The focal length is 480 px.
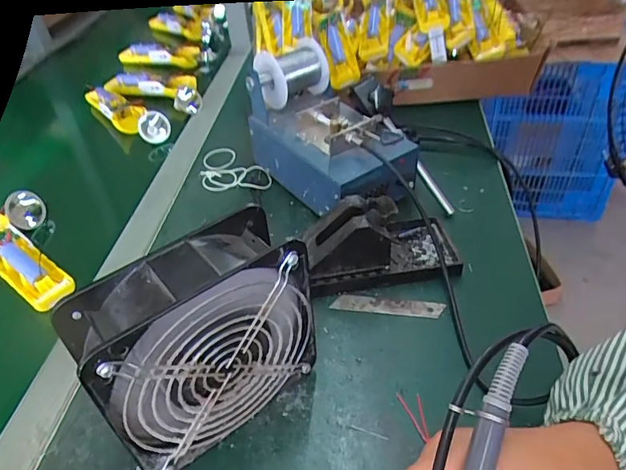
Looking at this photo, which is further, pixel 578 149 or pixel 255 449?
pixel 578 149

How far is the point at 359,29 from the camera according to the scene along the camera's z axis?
72.0 cm

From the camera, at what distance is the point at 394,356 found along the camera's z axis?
0.404m

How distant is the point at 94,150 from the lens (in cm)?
114.7

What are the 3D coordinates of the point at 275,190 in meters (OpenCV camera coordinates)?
(-0.047, -0.056, 0.595)

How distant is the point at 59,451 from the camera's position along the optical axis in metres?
0.354

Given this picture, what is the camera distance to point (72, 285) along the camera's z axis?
48.2 centimetres

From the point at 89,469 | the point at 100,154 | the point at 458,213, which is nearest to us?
the point at 89,469

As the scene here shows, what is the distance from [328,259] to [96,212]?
101.7 cm

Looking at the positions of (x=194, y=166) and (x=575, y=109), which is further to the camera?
(x=575, y=109)

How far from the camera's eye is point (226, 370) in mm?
312

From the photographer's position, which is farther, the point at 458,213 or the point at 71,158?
the point at 71,158

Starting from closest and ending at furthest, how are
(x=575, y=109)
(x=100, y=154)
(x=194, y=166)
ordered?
1. (x=194, y=166)
2. (x=100, y=154)
3. (x=575, y=109)

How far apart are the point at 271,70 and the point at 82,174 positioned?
85.0cm

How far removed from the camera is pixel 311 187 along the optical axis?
0.522 meters

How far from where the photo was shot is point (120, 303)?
0.913ft

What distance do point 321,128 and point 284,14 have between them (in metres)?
0.253

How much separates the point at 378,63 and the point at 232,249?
1.630 ft

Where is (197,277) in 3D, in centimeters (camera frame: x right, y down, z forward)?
(-6.7, 2.5, 27.7)

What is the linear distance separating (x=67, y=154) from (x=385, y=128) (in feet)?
3.111

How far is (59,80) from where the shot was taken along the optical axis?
1082 millimetres

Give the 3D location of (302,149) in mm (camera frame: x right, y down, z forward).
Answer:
(-11, -93, 520)

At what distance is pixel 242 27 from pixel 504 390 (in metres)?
0.858
